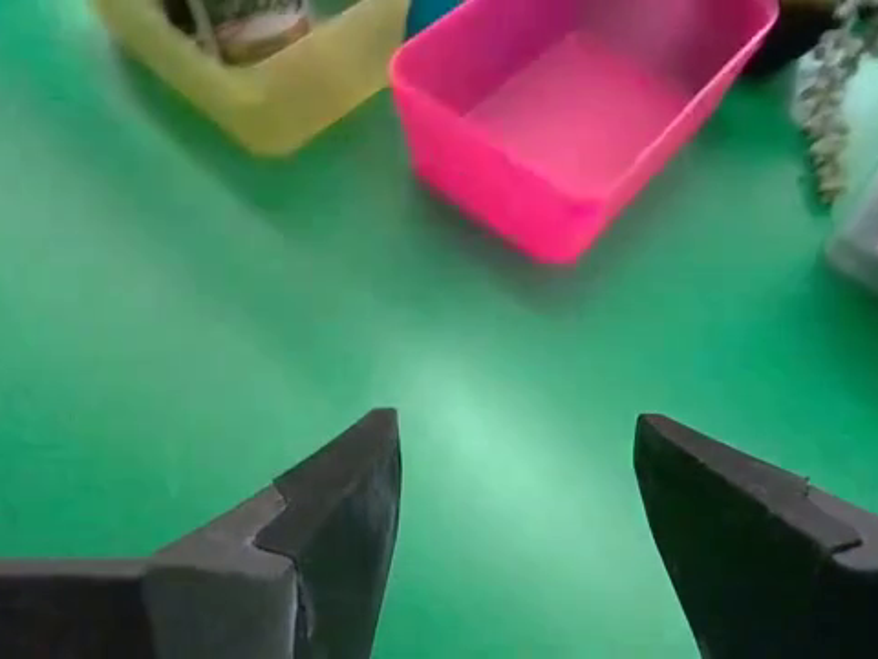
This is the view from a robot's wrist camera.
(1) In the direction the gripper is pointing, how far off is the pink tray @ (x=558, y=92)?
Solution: About 11.7 in along the axis.
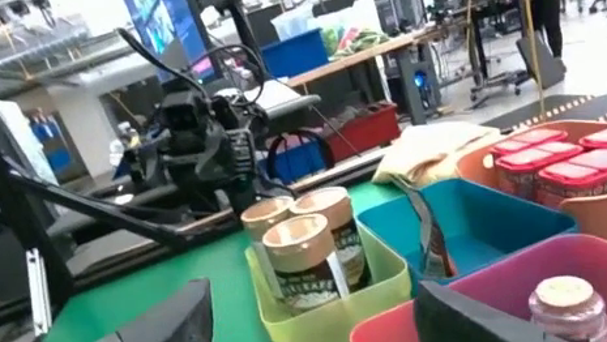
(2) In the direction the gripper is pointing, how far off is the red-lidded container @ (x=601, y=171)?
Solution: About 9.2 in along the axis.
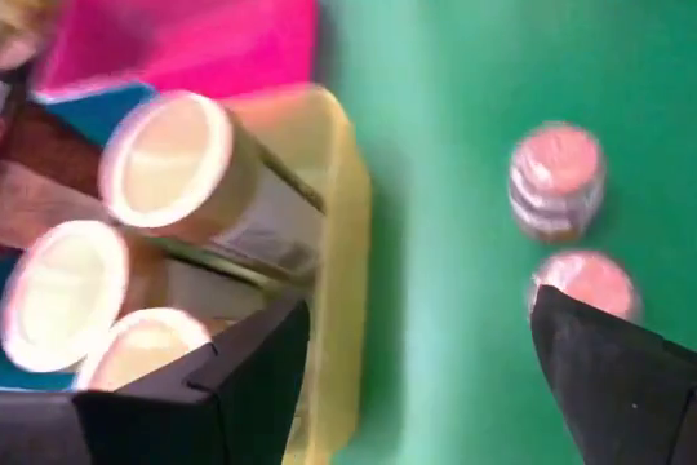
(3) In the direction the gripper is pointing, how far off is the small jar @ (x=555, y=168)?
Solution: About 4.2 in along the axis.
